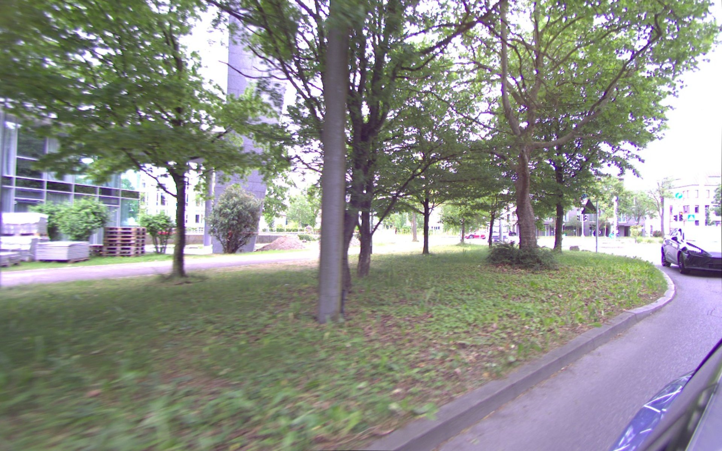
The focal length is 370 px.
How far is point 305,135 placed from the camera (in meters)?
6.44

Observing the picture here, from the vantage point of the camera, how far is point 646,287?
8.20 meters

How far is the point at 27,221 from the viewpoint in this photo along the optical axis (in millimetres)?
13031

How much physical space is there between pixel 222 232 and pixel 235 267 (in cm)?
629

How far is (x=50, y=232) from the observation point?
1503 centimetres

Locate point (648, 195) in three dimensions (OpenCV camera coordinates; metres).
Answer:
(46.63, -4.00, 59.61)

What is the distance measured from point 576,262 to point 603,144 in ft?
23.4

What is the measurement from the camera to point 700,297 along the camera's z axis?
7.81 meters

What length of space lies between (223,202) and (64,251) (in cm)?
689

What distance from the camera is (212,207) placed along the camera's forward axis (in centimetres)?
1831

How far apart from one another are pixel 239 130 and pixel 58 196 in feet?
62.5

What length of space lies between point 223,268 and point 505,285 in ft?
28.2

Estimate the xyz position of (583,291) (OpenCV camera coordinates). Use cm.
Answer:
(464, 137, 761)

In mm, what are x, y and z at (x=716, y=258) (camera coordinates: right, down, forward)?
(10783, 1073, 11160)

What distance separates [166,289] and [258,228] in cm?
1570

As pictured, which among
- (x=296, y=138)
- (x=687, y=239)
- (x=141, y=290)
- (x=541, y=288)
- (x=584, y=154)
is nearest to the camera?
(x=296, y=138)

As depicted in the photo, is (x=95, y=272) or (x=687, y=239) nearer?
(x=95, y=272)

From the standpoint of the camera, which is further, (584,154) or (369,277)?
(584,154)

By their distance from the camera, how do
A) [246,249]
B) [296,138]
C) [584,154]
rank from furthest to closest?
[246,249]
[584,154]
[296,138]

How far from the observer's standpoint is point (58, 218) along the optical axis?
1353 cm

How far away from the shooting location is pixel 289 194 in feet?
108

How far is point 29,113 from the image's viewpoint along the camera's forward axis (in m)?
6.85
